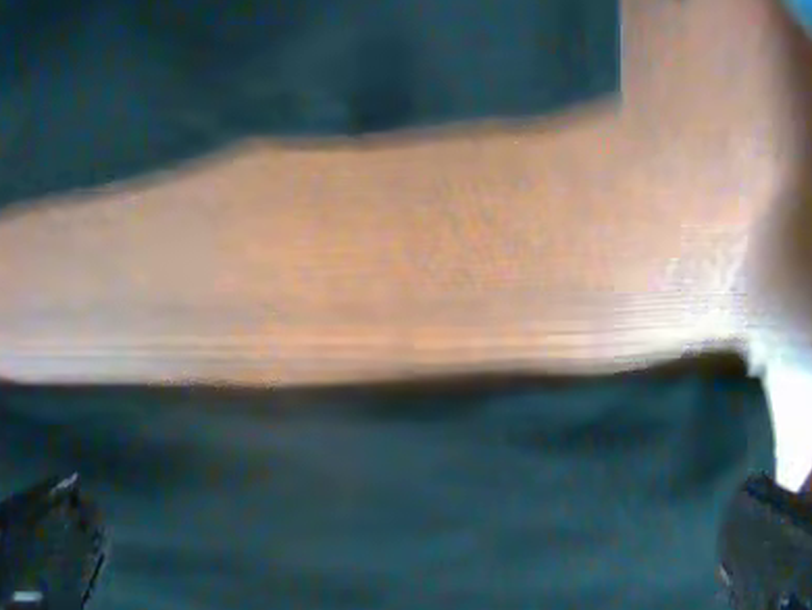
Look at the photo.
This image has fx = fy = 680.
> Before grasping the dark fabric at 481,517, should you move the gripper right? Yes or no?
yes
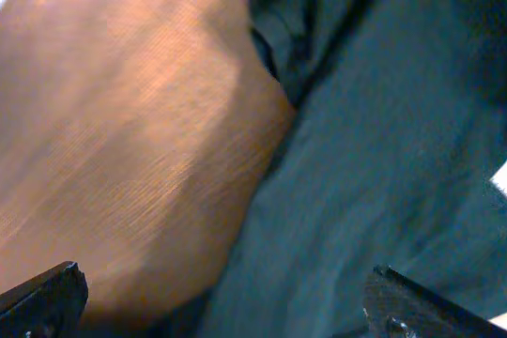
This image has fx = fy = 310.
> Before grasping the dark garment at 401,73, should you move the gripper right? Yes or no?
yes
